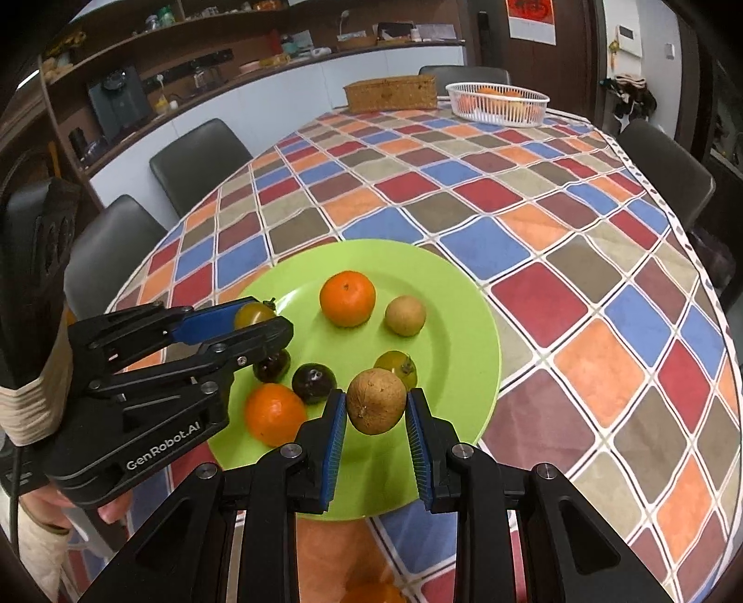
the orange at column 347, row 294 width, estimated: 4 centimeters
range the brown fruit at column 375, row 398 to the white basket at column 473, row 105: 69 centimeters
the orange at column 347, row 294 camera distance: 19 centimeters
